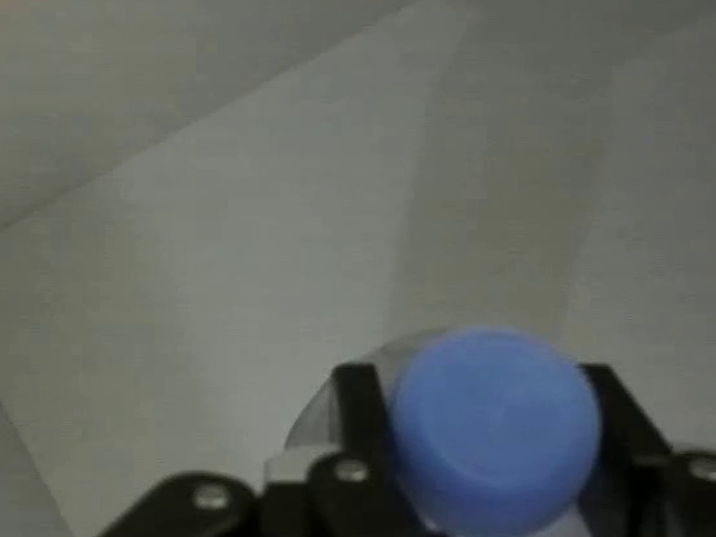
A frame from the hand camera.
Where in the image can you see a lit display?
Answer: I can't find the lit display in this picture.
If I'm looking through this camera, how far away is the surface at (x=44, y=165)?
Answer: 39.6 cm
Let me know the depth of the bottle.
Answer: 14.6 cm
Which of these is closer to the viewer: the surface at (x=172, y=96) or the surface at (x=422, y=455)?
Answer: the surface at (x=422, y=455)
